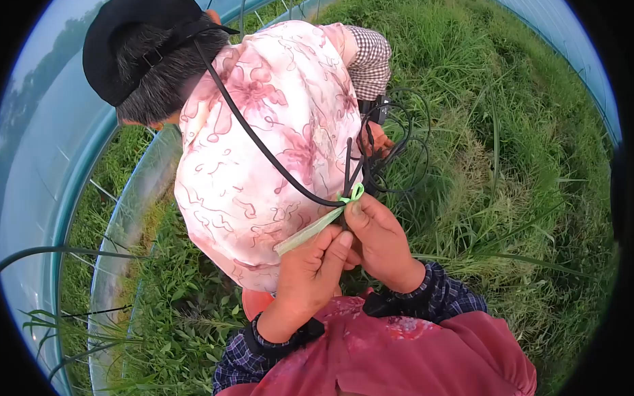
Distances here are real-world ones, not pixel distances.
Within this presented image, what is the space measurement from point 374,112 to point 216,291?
1.326 metres

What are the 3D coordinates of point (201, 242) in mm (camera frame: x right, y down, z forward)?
(-152, 60, 244)

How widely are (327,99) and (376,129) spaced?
262 millimetres

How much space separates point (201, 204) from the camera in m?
0.205

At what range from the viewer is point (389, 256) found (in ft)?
0.637

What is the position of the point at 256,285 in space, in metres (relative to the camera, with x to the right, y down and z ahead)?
(-0.098, 0.145, 0.315)

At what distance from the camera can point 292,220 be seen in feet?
0.881

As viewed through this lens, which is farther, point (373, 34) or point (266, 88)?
point (373, 34)

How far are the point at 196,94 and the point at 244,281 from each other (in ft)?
0.930

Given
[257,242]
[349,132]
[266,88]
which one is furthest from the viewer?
[349,132]

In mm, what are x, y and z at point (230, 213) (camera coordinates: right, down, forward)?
(-96, 18, 219)

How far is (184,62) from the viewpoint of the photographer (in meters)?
0.143

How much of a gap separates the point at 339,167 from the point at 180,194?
0.724 ft

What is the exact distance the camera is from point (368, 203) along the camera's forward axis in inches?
8.54

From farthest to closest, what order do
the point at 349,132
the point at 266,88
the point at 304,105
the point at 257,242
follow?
the point at 349,132
the point at 257,242
the point at 304,105
the point at 266,88

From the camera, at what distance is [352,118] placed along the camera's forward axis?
0.337 meters

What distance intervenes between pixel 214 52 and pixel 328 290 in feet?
0.902

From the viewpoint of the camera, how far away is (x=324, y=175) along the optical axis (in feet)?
0.923

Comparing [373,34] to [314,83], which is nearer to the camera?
[314,83]

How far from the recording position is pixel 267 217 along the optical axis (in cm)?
24.3

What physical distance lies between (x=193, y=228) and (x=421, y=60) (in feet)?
8.072

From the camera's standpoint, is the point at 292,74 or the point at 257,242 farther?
the point at 257,242

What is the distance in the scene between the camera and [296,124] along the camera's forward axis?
0.229 meters
